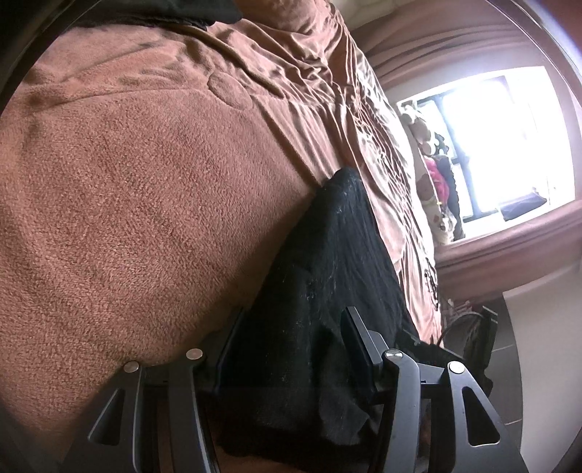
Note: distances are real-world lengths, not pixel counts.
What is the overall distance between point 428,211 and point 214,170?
1.80m

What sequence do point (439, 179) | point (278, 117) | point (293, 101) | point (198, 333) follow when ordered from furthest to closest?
point (439, 179)
point (293, 101)
point (278, 117)
point (198, 333)

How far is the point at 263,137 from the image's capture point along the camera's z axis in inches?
7.04

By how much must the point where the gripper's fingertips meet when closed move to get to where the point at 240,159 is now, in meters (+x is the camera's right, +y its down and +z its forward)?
(-0.036, -0.102, 0.019)

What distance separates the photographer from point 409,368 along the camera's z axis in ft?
0.21

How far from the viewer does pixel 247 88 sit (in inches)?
7.16

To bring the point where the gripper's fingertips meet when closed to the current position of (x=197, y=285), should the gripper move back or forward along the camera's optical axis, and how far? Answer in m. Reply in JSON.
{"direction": "back", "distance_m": 0.030}

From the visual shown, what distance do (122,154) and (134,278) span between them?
0.198ft

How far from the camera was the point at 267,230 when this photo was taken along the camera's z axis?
0.503ft

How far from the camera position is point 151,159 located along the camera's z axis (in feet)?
0.30

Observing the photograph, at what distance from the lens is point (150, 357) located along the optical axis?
0.233 ft

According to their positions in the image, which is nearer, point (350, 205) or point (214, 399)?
point (214, 399)

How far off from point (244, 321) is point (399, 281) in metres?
0.43

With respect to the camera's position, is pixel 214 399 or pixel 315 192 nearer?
pixel 214 399

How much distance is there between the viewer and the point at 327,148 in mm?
301

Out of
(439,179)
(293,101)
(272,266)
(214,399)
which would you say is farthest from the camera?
(439,179)

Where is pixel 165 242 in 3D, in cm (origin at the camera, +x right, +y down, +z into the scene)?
(-5.7, -0.5, 9.2)

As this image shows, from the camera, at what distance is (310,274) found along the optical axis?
0.13 meters

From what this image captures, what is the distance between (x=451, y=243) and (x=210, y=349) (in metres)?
1.97

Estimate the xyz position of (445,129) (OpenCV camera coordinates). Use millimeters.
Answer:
(1598, -1271, 1629)

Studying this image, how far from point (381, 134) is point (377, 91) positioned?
0.41m

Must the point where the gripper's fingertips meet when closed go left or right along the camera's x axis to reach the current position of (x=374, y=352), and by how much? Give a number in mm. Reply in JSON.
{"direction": "right", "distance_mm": 34}

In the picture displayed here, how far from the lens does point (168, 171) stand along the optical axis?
0.10m

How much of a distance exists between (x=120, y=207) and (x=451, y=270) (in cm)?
201.9

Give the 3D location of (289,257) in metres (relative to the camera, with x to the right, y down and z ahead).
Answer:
(0.000, 0.002, 0.135)

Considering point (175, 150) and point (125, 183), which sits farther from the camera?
point (175, 150)

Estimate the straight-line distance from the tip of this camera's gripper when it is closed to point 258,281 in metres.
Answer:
0.03
